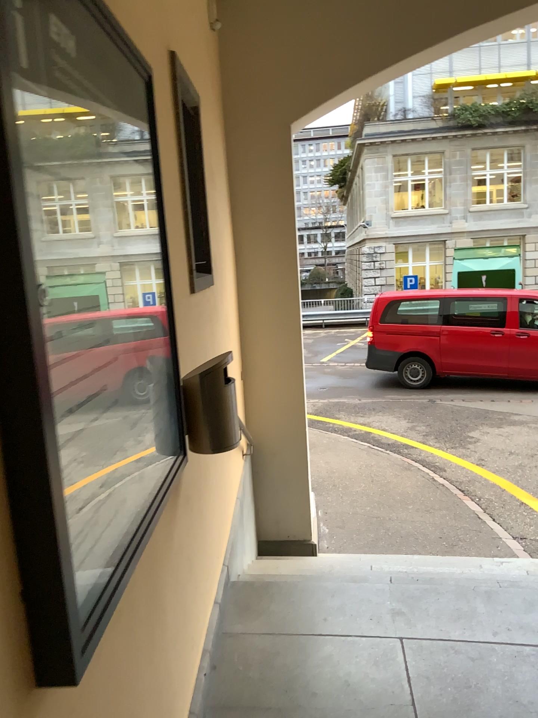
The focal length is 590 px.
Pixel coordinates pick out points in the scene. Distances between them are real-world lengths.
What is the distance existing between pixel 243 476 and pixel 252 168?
218 centimetres

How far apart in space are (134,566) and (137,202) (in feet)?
2.91

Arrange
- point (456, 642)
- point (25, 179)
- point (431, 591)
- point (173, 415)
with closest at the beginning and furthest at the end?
point (25, 179) → point (173, 415) → point (456, 642) → point (431, 591)

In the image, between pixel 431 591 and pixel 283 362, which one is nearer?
pixel 431 591

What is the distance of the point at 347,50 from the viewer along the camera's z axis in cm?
405

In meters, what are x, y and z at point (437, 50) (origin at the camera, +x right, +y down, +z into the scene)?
(1.13, -1.99, 3.94)

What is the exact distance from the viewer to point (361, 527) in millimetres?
4688

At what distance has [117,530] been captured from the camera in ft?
3.85

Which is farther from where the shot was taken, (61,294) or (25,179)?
(61,294)

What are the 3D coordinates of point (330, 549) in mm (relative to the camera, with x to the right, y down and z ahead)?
(465, 1466, 4387)

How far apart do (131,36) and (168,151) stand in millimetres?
376

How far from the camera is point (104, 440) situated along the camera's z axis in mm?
1110

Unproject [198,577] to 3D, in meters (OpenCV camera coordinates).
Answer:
(-0.25, 0.82, 2.16)

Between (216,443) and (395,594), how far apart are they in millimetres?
1146

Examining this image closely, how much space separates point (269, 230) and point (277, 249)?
15cm

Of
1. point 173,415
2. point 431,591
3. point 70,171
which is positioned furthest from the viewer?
point 431,591

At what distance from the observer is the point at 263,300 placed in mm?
4395

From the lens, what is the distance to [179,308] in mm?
2189

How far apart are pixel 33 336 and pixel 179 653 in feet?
4.62

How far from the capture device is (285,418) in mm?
4586

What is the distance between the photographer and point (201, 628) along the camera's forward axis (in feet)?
7.05

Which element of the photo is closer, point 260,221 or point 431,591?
point 431,591

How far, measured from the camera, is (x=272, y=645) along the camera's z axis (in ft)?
7.46
